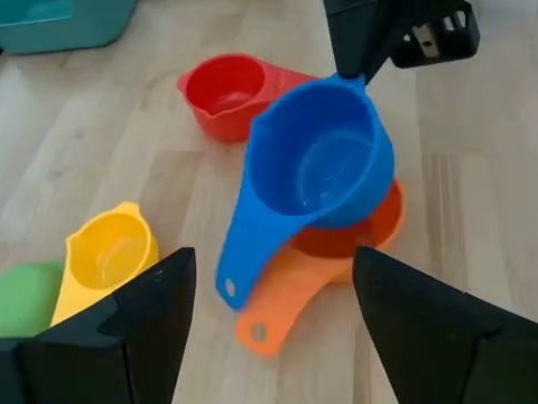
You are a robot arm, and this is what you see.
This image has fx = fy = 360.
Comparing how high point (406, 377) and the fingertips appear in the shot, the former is lower.
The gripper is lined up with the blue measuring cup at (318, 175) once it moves 1.3 inches right and 0.0 inches up.
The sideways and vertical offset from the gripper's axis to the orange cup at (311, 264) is 1.1 inches right and 1.9 inches down.
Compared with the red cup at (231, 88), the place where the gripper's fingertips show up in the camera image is lower.
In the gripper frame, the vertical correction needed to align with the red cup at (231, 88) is 1.7 inches up.
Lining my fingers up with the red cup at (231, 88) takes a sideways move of 0.9 inches left.
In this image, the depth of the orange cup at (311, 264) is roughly 8.3 inches.
